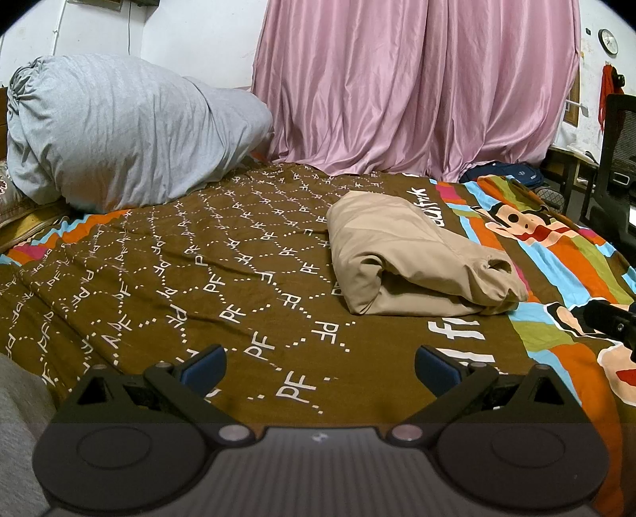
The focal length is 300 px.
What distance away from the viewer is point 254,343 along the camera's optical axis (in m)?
0.280

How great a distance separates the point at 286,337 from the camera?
11.59 inches

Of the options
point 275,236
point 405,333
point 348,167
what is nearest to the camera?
point 405,333

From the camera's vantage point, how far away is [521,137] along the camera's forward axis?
118.7 centimetres

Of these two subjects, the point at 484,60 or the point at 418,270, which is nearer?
the point at 418,270

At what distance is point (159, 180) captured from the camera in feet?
2.233

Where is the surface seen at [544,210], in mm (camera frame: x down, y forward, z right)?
(-218, 756, 746)

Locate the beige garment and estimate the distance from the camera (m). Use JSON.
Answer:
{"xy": [413, 259], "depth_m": 0.319}

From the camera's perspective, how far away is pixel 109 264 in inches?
14.74

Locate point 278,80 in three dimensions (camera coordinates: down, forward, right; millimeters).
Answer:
(-934, 1180, -202)

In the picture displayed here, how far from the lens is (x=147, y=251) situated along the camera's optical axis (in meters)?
0.439

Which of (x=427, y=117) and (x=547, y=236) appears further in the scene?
(x=427, y=117)

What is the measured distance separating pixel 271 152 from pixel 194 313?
131.7 centimetres

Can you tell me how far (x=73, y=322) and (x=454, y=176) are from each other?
1483mm

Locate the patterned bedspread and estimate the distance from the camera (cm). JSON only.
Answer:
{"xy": [167, 278], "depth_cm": 38.1}

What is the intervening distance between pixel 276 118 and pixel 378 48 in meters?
0.601

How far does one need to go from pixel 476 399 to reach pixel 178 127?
2.978 ft

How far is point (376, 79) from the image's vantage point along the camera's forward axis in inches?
40.22

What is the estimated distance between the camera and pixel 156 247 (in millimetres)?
450
